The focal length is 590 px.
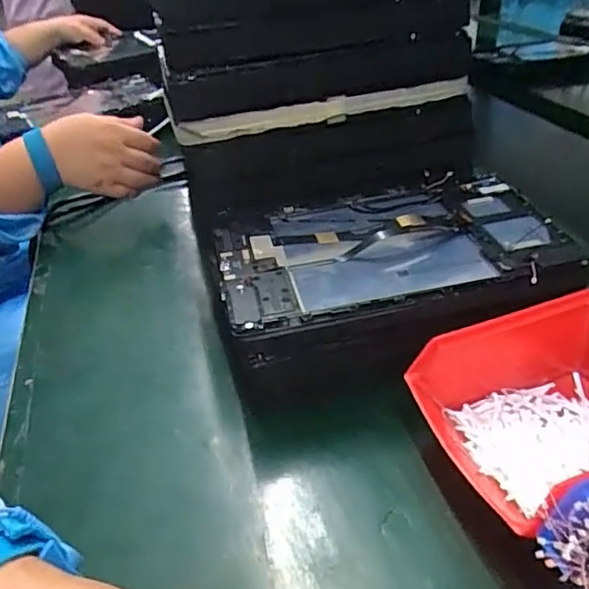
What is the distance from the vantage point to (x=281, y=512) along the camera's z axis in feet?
1.085

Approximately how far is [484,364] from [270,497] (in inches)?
5.96

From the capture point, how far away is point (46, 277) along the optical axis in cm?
58.3

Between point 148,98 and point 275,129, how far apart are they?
439 millimetres

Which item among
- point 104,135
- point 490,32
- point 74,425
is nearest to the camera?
point 74,425

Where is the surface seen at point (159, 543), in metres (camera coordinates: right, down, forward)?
(-0.073, 0.134, 0.318)

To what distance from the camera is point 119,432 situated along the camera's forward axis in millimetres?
392

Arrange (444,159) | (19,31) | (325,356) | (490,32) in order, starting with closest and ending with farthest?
(325,356)
(444,159)
(19,31)
(490,32)

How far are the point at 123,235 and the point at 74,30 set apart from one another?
0.633 m

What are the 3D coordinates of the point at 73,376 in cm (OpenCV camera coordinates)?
(-16.9, 6.3, 45.1)

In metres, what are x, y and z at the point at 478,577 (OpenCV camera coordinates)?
(0.091, 0.140, 0.292)

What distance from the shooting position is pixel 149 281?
56.7 centimetres

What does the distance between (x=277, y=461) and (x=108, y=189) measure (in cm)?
37.6

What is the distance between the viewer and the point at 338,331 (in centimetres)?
36.5

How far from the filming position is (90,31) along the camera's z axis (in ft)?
3.693

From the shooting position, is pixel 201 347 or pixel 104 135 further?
pixel 104 135

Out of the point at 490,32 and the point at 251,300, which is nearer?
the point at 251,300

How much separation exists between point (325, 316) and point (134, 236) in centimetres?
36.1

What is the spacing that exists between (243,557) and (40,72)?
3.560 ft

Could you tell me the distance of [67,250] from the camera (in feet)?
2.185

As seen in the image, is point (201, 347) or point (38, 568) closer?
point (38, 568)

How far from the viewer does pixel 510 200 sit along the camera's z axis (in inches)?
17.99

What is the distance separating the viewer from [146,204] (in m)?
0.701
